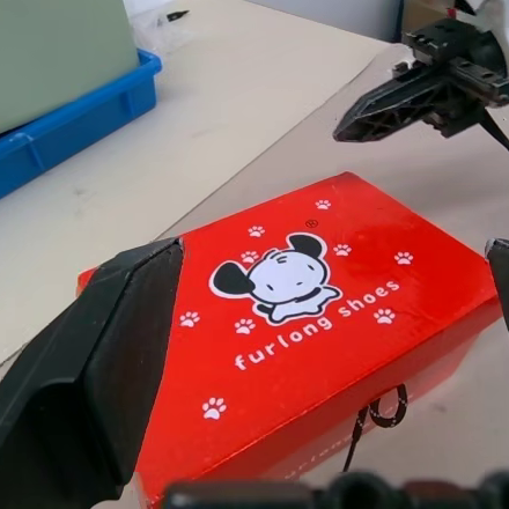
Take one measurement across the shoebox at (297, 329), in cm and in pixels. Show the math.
Actual size ≈ 16.4 cm
Endpoints: (250, 209), (343, 447)
Size in the image = sqrt((343 - 250)^2 + (447 - 209)^2) = 256 px
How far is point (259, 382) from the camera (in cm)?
22.4
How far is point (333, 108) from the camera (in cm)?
54.6
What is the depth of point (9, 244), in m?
0.392
